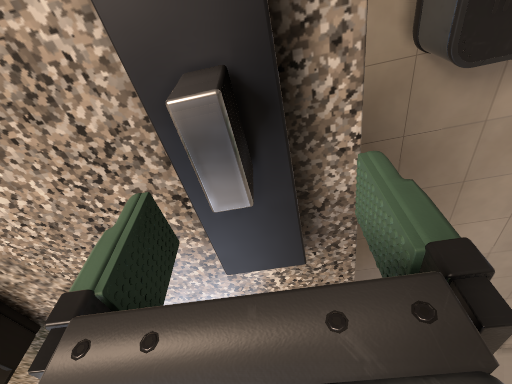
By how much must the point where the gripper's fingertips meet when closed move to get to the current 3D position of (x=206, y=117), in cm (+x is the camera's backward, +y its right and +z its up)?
(2.8, -2.0, 3.4)

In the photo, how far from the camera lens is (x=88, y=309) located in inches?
3.24

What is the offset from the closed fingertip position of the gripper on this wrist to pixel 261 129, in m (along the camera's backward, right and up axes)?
(-0.012, 0.002, 0.039)

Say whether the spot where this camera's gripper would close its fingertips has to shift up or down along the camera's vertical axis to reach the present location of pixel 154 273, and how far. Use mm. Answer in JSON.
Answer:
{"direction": "down", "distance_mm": 30}

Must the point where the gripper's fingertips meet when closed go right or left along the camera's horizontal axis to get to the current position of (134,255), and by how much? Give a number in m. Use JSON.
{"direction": "left", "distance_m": 0.048}

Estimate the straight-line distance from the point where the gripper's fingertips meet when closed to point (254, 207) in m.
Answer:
0.049

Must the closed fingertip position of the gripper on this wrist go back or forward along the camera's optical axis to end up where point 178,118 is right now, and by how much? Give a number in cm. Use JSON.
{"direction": "back", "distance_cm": 2.8}

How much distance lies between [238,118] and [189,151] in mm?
33

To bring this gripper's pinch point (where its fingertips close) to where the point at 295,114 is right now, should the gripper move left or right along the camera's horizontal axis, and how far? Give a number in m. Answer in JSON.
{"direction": "right", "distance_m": 0.024}

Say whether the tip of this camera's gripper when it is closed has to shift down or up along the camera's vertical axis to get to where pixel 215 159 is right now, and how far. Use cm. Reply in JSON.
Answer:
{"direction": "up", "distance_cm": 2.0}

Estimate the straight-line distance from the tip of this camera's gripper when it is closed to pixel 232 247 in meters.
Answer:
0.086

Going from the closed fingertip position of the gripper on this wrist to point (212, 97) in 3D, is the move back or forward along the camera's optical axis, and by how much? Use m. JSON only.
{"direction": "back", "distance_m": 0.033}

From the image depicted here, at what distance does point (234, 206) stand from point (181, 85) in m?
0.059

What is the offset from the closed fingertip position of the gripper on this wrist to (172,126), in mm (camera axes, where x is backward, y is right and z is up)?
(-10, -45, 40)

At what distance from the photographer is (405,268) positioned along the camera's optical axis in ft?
0.272

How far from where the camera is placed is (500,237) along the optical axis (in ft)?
4.784

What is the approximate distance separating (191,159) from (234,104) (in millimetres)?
35

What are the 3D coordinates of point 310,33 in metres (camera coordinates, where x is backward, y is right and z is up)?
(-0.140, 0.029, 0.083)

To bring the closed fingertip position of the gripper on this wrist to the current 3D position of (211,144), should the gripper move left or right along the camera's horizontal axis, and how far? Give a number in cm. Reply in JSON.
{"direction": "left", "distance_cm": 1.9}

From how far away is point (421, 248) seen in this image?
7.4cm
